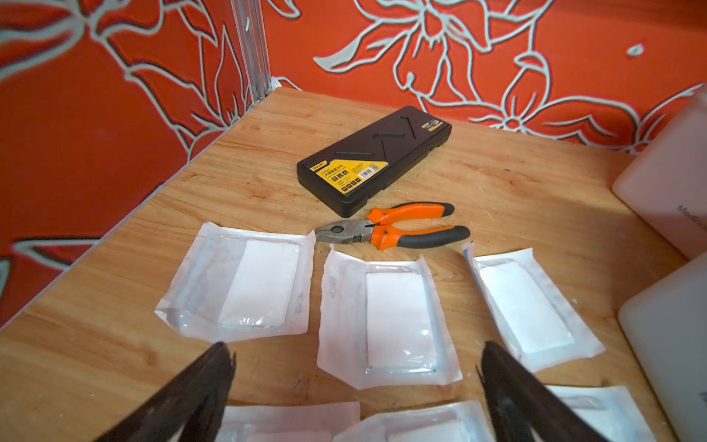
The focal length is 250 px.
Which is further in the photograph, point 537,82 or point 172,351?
point 537,82

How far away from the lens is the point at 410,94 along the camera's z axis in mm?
482

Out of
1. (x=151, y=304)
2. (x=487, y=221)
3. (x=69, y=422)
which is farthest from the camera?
(x=487, y=221)

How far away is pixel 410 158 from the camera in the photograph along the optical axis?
0.329 metres

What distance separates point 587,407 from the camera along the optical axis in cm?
17.4

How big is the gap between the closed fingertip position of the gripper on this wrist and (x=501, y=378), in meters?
0.049

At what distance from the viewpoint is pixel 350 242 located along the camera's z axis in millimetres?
245

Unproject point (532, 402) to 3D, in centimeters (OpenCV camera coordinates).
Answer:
(4.8, 4.8, 6.7)

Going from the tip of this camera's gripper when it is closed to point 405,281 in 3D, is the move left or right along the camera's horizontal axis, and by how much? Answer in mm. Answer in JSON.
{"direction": "right", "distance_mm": 43}

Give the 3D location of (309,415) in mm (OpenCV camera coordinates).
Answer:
(-31, 122, 159)

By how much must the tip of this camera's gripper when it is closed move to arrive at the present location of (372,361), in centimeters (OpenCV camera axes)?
(1.1, 4.9, 8.4)

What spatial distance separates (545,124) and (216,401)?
592 millimetres

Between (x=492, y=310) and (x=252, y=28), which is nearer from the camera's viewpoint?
(x=492, y=310)

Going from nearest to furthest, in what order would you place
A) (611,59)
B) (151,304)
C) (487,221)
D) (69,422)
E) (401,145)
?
(69,422) < (151,304) < (487,221) < (401,145) < (611,59)

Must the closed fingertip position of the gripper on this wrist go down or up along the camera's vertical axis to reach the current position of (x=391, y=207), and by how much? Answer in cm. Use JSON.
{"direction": "up", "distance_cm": 5.8}

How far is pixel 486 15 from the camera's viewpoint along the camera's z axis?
389 mm

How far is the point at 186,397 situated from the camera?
0.235ft

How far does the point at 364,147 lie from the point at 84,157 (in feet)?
0.949

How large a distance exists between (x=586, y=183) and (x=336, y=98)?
42.8 cm

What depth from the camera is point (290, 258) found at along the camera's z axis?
23.1 cm

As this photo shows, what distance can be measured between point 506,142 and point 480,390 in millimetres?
374

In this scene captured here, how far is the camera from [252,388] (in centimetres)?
16.6

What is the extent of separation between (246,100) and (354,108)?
21.0cm

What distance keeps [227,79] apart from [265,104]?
6.9 centimetres

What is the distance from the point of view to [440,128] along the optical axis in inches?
14.88

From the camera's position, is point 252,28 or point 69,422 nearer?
point 69,422

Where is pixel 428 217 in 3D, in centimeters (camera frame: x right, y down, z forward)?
(8.2, 0.4, 28.4)
